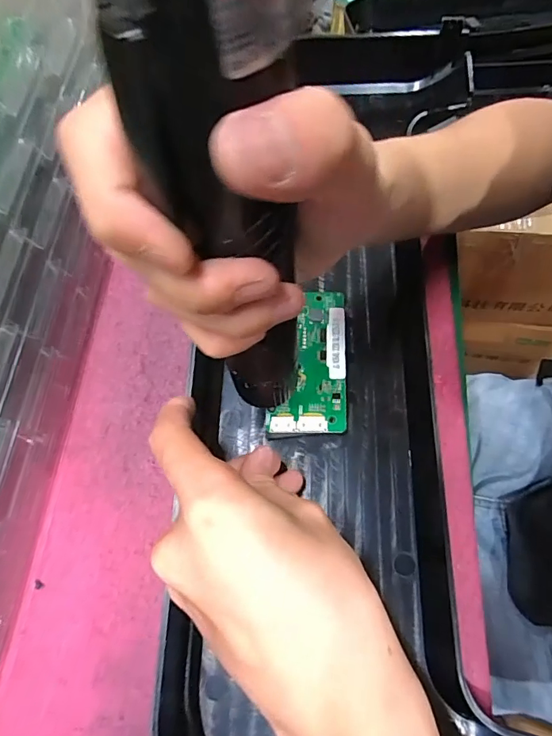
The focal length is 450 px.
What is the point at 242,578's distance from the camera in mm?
152

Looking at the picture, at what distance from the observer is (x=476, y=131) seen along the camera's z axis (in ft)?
0.75

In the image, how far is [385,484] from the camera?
260mm

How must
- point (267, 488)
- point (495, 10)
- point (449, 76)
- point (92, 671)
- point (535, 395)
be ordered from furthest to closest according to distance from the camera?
point (495, 10) > point (535, 395) > point (449, 76) > point (92, 671) > point (267, 488)

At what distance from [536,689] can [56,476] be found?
44.5 centimetres

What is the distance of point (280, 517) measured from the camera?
16.6cm

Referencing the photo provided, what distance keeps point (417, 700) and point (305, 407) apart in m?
0.15

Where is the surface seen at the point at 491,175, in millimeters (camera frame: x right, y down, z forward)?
(117, -104, 234)

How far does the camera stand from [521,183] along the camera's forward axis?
10.05 inches

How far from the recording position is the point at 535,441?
424 millimetres

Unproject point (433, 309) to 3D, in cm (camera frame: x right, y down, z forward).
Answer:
(10.7, -3.9, 29.4)

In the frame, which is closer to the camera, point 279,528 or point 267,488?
point 279,528

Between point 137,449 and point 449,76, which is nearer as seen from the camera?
point 137,449

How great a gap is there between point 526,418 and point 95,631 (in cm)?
40.5

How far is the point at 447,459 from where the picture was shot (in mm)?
261

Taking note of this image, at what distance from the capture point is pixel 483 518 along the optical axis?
0.43m

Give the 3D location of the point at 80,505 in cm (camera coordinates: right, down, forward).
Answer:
(-11.4, 8.2, 27.7)

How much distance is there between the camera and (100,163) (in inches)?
4.57

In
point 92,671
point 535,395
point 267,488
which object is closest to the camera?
point 267,488

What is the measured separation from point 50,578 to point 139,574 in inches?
1.94

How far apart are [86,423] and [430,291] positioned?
0.24m

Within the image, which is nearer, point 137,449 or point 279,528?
point 279,528

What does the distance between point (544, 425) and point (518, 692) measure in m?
0.25
